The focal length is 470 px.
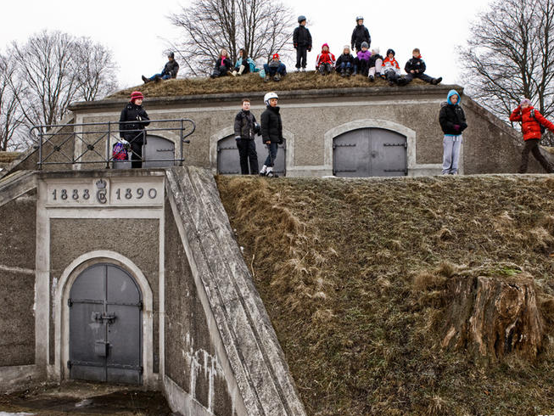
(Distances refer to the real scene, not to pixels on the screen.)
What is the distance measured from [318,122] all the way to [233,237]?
23.7 ft

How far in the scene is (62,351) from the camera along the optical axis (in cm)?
948

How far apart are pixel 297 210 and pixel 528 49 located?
1003 inches

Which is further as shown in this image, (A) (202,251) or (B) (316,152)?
(B) (316,152)

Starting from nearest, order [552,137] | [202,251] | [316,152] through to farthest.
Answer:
1. [202,251]
2. [316,152]
3. [552,137]

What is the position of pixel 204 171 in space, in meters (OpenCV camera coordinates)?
(-1.30, -0.67, 8.56)

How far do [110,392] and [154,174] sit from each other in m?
4.08

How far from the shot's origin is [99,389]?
898cm

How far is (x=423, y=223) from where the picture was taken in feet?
23.4

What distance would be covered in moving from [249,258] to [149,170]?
298 cm

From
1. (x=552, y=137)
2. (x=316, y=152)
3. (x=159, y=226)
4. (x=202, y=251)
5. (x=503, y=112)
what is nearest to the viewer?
(x=202, y=251)

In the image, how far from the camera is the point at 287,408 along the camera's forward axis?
15.3 feet

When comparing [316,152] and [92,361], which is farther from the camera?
[316,152]

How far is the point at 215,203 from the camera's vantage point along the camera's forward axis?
7.79 metres

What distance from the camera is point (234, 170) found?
14120 millimetres

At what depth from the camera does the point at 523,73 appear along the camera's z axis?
2637 centimetres

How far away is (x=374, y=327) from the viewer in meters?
5.27

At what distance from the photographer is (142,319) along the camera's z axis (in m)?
8.93

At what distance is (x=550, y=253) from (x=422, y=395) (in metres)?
3.21

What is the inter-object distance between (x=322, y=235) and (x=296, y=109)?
7423 mm

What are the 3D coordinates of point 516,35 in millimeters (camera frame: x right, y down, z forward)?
(14049, -10139, 26922)

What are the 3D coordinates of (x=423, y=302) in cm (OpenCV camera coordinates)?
(170, 109, 538)

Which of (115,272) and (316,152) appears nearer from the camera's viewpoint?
(115,272)
